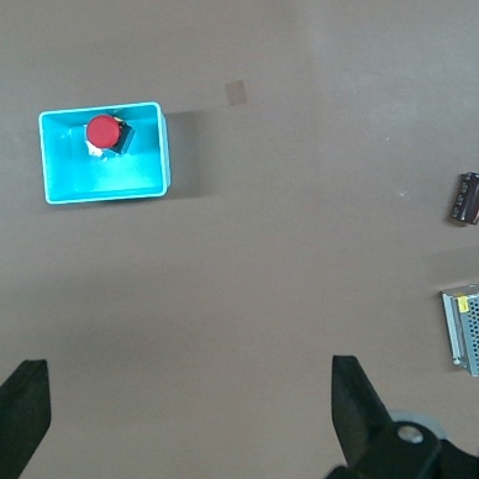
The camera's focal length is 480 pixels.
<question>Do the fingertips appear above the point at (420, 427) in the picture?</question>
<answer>Yes.</answer>
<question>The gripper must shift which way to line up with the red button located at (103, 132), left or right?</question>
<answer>For the red button located at (103, 132), it's left.</answer>
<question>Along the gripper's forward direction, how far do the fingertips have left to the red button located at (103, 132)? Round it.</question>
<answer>15 in more.</answer>
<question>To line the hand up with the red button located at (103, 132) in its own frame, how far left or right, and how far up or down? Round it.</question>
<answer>Move the gripper 5 in to the left and 4 in up.</answer>
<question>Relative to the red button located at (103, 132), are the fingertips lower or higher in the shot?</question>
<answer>In the shot, the fingertips appear lower than the red button located at (103, 132).</answer>
